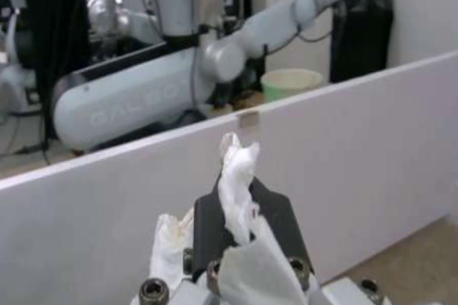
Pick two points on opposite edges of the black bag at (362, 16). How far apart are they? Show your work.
Actual span ≈ 23.5 cm
Edge pixels: (334, 14), (392, 20)
Apparent span = √((392 - 334)² + (20 - 14)²) = 58 px
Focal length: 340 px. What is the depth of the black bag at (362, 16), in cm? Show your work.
Depth = focal length × actual span / apparent span = 340 × 23.5 / 58 = 137.8 cm
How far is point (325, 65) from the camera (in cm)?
164.7
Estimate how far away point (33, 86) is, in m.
2.182
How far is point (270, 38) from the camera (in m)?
1.006
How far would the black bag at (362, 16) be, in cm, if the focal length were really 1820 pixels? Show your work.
Depth = focal length × actual span / apparent span = 1820 × 23.5 / 58 = 737.4 cm
